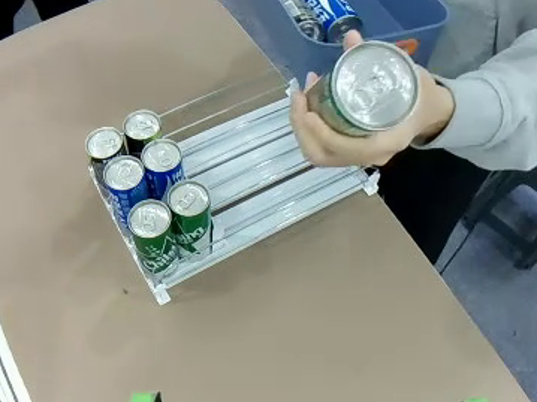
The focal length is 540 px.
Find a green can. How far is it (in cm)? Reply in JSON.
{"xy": [189, 201], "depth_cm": 63.4}
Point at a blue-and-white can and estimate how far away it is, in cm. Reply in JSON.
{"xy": [126, 186], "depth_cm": 63.3}
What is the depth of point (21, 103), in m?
0.839
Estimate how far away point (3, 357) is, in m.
0.781
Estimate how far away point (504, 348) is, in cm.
172.6
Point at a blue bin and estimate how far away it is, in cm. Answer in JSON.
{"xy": [398, 8], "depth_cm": 67.6}
